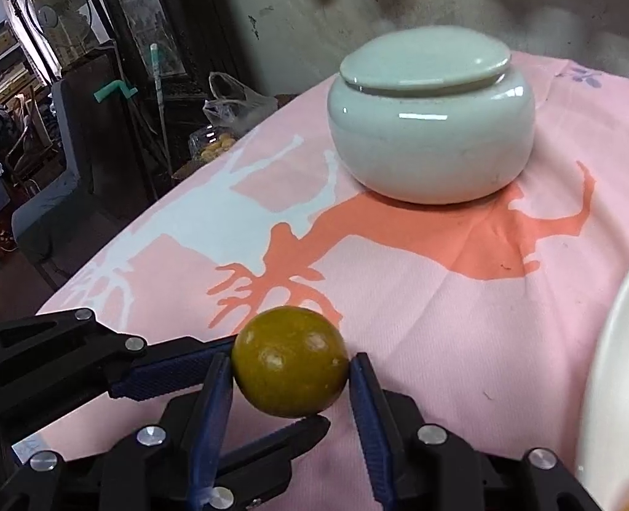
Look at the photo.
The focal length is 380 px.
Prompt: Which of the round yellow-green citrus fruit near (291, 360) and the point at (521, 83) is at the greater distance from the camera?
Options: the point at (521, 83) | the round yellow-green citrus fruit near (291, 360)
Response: the point at (521, 83)

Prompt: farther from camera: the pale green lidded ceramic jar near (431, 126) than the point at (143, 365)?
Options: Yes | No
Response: Yes

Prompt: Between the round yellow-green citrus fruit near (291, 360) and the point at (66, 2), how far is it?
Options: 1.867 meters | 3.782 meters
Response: 1.867 meters

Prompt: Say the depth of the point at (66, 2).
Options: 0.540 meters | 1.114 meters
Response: 1.114 meters

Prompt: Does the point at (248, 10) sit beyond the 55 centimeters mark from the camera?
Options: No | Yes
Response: Yes

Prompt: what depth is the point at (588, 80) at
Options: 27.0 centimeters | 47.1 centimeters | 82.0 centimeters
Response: 27.0 centimeters

